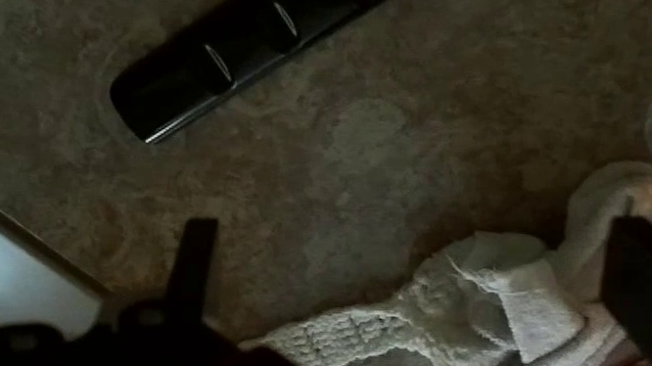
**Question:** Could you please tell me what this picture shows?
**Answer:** It is a dim view of a mottled brownish surface with a glossy black object near the top, a crumpled whitish cloth at the lower right, and dark gripper parts at the edges.

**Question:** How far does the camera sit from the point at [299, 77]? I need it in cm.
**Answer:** 41.8 centimetres.

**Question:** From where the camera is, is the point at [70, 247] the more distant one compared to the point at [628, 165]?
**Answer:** Yes.

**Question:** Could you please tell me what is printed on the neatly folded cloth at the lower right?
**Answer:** The cloth at the lower right is actually crumpled rather than neatly folded, and I can't see any clear print on it.

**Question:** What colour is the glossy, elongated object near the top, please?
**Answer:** It is black.

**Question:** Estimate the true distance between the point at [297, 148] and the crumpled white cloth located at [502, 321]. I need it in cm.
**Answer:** 15.3 centimetres.

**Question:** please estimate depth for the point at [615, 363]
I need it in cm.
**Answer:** 41.1 centimetres.

